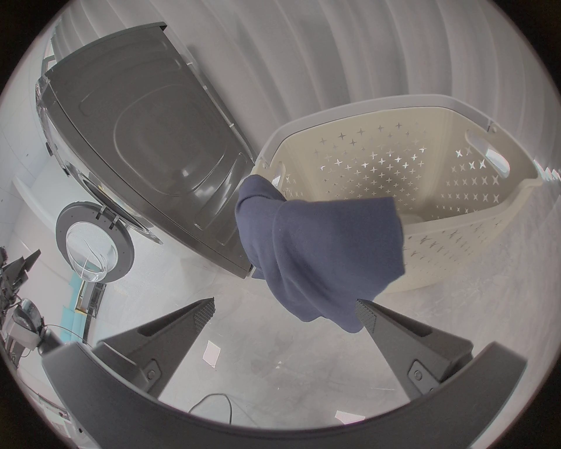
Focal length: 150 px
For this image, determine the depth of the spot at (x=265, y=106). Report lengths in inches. 21.4 in
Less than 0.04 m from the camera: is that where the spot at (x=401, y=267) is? no
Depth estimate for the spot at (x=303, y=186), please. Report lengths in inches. 13.6 in
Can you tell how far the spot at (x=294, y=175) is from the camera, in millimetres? 311 mm
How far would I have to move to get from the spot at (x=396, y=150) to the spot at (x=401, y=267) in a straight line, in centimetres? 30.7 cm
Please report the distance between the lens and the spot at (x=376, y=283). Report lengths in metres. 0.093 m
